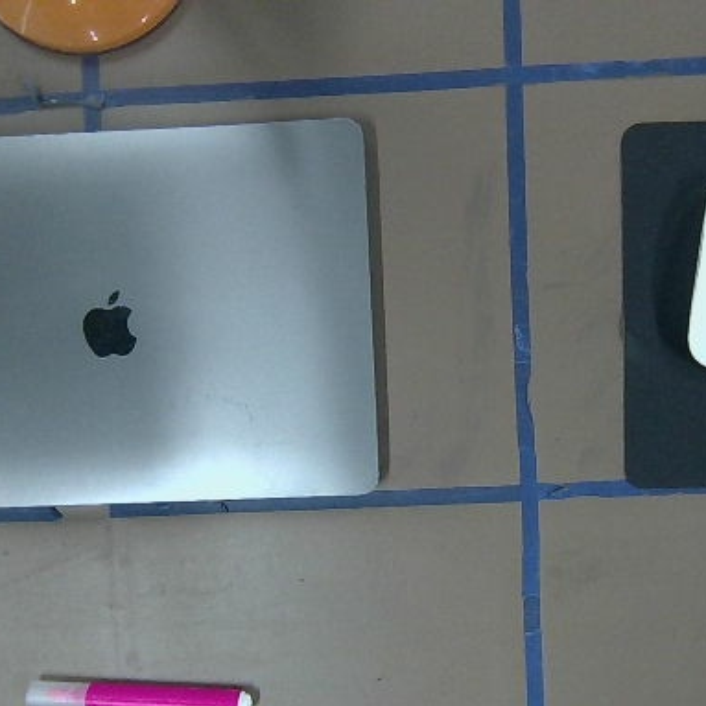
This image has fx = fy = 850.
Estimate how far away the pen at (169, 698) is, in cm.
51.8
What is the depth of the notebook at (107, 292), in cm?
48.8
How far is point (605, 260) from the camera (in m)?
0.489
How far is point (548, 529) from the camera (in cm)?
50.2
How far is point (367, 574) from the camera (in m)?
0.506
